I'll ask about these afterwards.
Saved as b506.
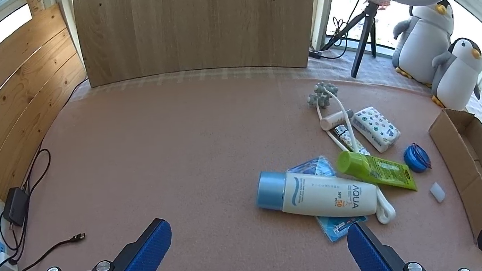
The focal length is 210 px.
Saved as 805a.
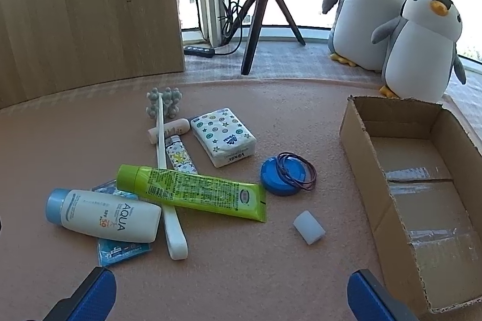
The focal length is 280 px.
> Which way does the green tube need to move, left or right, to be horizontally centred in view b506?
Left
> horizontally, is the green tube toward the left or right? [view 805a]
Left
